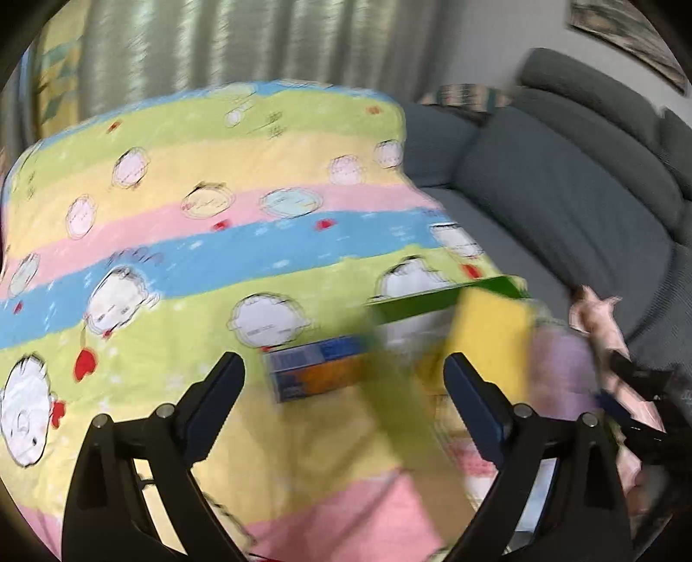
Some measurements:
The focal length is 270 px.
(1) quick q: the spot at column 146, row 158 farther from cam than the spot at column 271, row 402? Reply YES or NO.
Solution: YES
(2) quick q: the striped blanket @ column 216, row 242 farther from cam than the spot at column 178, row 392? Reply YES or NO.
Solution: YES
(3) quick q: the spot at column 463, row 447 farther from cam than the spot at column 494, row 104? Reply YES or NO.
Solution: NO
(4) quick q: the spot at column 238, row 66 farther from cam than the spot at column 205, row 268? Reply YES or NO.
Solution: YES
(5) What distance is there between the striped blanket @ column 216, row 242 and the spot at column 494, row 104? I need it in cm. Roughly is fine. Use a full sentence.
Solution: The segment joining the striped blanket @ column 216, row 242 and the spot at column 494, row 104 has a length of 96 centimetres.
